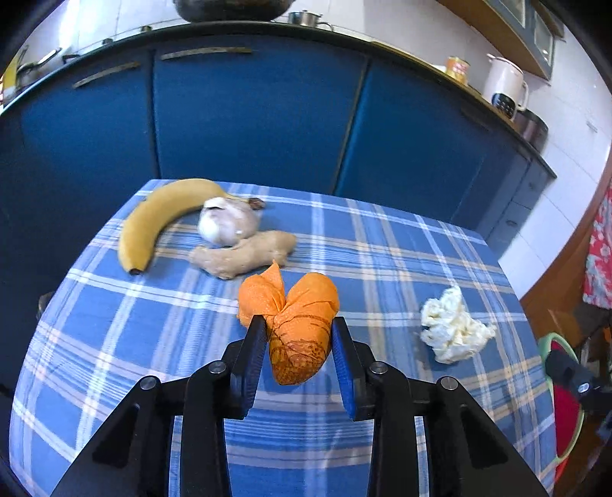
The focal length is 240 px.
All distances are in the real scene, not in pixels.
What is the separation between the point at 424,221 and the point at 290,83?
0.320m

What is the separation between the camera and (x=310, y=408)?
4.97 inches

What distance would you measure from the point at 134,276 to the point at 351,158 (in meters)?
0.453

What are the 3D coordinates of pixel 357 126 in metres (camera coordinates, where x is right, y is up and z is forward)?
(0.114, 0.272, 0.410)

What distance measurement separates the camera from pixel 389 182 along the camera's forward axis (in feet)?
1.733

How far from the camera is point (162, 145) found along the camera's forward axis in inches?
13.60

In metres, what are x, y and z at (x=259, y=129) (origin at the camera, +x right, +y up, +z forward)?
(-0.075, 0.241, 0.379)

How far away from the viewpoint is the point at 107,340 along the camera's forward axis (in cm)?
12.5

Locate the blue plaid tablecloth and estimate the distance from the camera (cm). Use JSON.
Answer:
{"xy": [115, 337], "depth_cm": 12.9}

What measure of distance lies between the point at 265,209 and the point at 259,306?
0.162m

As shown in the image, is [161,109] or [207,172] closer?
[161,109]

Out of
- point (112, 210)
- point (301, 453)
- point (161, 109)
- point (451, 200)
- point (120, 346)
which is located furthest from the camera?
point (451, 200)

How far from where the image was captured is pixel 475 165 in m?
0.528

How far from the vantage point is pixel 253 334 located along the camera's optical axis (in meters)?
0.100

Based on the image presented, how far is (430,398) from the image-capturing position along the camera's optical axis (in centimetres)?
6.1

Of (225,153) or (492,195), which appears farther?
(492,195)

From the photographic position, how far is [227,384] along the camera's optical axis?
2.92 inches

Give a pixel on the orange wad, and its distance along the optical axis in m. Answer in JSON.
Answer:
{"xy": [297, 325], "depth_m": 0.104}

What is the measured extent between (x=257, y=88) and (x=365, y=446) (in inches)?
18.74
